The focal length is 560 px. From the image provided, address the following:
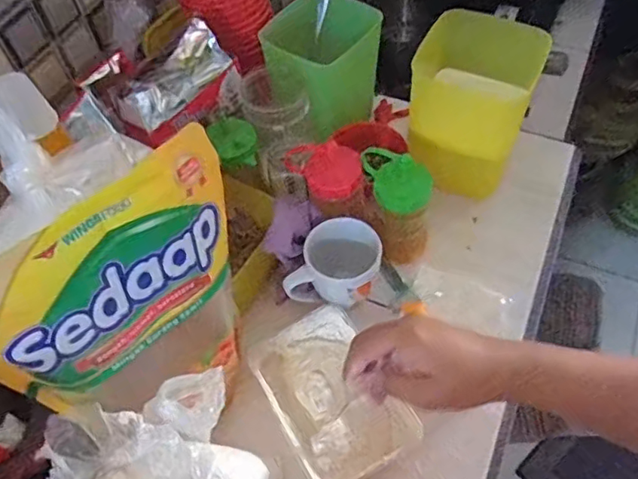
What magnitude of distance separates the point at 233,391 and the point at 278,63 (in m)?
0.37

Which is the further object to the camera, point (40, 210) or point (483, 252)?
point (483, 252)

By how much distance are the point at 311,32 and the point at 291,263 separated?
0.32m

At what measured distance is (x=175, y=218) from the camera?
0.40 meters

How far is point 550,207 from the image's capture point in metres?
0.70

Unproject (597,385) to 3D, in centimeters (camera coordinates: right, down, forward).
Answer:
(20.4, 10.7, 40.0)

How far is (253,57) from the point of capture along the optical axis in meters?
0.67

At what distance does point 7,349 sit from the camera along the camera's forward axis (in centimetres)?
36.0

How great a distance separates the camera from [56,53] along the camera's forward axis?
23.97 inches

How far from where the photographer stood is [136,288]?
1.328ft

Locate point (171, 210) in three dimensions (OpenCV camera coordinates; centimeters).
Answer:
(-10.4, -2.0, 39.9)

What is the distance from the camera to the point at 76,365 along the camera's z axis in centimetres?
39.2

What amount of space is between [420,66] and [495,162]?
5.65 inches

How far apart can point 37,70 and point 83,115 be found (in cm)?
10.1

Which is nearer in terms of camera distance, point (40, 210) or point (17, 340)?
point (17, 340)

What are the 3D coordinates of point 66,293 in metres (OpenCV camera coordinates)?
(-0.164, 0.036, 0.368)

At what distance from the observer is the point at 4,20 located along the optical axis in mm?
543

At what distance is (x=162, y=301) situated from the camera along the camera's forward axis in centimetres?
42.5

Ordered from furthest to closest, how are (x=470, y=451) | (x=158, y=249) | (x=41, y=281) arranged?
(x=470, y=451) > (x=158, y=249) > (x=41, y=281)

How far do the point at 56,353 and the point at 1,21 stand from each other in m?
0.34

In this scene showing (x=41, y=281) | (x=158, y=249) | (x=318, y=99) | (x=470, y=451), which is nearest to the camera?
(x=41, y=281)

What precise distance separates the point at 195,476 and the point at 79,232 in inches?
7.39

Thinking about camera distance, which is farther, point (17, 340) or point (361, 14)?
point (361, 14)
